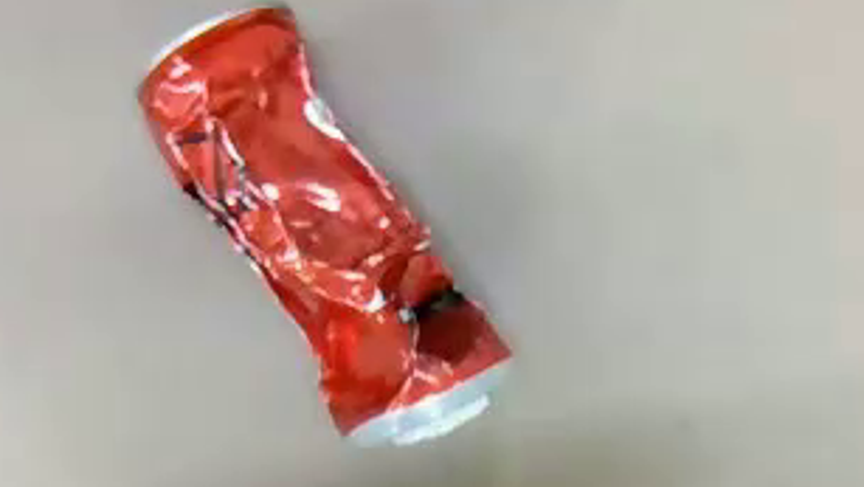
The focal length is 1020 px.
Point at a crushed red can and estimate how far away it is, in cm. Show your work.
Pixel: (327, 263)
Opposite edges: (190, 35), (451, 429)
Size in pixels = sqrt((451 - 190)**2 + (429 - 35)**2) = 473 px
True size ~ 12.5 cm
Distance from the camera = focal length * true size / size in pixels = 1020 * 12.5 / 473 = 27.0 cm
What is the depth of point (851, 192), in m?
0.31
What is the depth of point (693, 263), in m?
0.31
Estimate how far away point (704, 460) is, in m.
0.31
